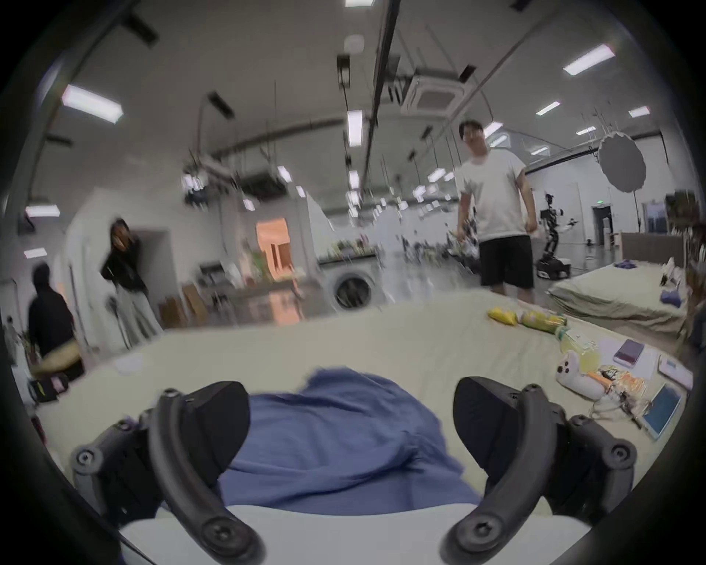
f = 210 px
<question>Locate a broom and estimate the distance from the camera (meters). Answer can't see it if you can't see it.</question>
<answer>can't see it</answer>
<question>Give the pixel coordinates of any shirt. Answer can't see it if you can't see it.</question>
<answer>[337, 439]</answer>
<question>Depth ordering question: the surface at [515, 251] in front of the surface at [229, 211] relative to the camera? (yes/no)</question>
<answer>Yes</answer>
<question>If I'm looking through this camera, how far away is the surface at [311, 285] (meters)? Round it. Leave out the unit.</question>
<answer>6.5</answer>
